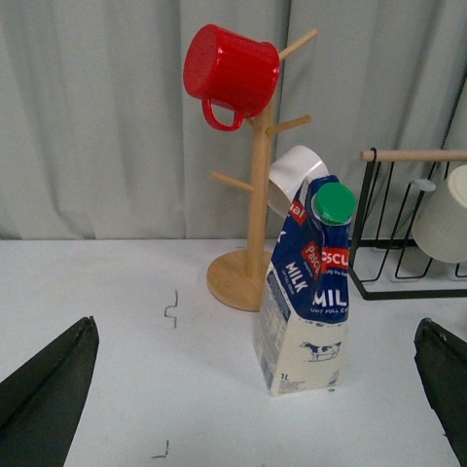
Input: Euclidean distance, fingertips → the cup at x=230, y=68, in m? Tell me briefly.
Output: Distance from the fingertips to the cup at x=230, y=68: 0.294 m.
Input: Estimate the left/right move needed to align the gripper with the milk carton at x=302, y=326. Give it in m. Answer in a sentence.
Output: The TCP must translate sideways to align with the milk carton at x=302, y=326, by 0.062 m to the right.
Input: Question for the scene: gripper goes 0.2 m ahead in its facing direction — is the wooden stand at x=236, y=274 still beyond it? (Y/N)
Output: Y
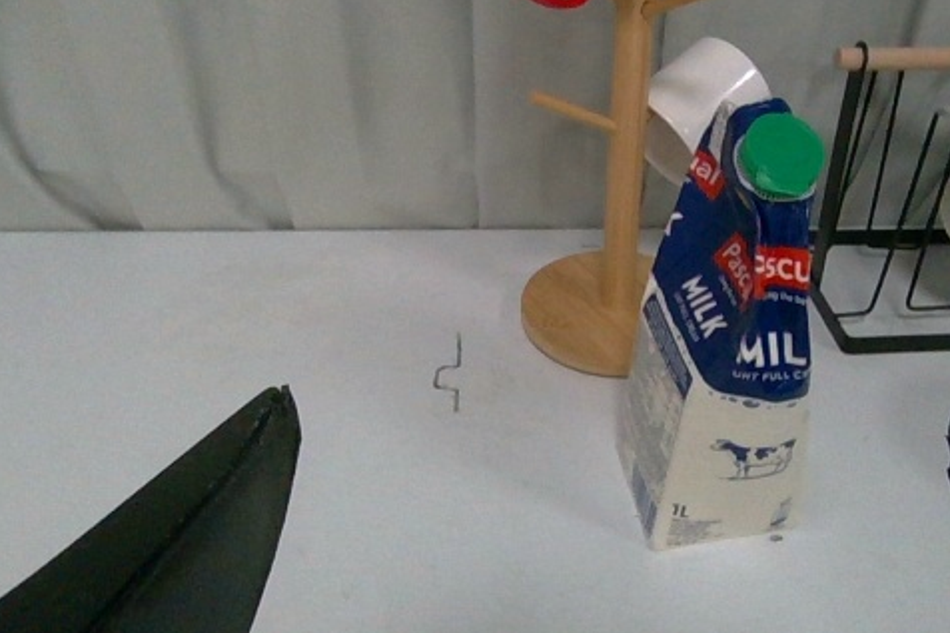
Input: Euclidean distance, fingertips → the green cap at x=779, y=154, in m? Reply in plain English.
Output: Distance from the fingertips to the green cap at x=779, y=154: 0.198 m.
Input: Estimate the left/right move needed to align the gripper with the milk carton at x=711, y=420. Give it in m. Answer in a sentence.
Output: The TCP must translate sideways to align with the milk carton at x=711, y=420, by 0.061 m to the right.
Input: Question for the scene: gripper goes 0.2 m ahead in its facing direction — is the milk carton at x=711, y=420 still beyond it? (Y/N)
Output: N
